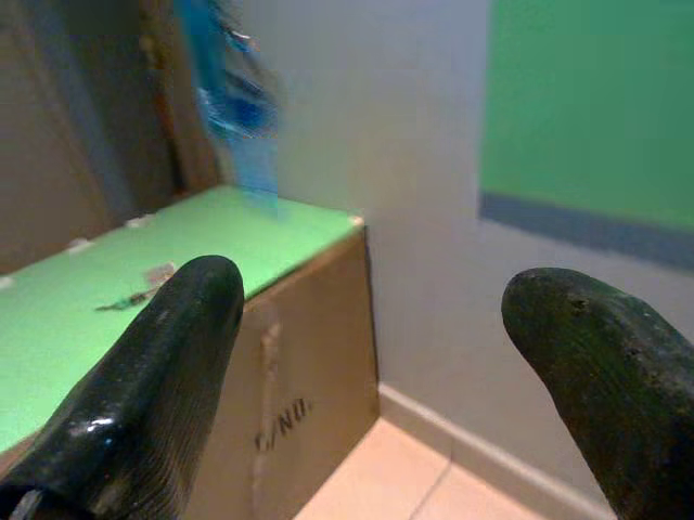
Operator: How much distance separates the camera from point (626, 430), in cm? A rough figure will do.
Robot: About 7 centimeters
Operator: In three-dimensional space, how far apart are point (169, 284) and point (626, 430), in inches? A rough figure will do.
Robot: About 3 inches
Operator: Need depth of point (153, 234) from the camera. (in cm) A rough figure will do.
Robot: About 86 centimeters
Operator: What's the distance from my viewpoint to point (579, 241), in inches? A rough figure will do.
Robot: About 19 inches
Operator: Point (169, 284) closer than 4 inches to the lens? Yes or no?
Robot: Yes
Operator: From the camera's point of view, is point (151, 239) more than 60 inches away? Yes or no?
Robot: No
